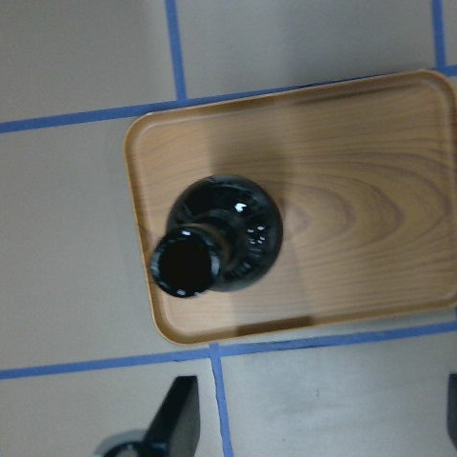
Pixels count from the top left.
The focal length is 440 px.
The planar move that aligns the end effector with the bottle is 1.9 inches to the left and 1.6 inches up.
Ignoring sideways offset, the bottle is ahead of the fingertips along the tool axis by 3.7 inches.
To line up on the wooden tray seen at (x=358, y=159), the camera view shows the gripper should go up.
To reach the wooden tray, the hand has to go right.
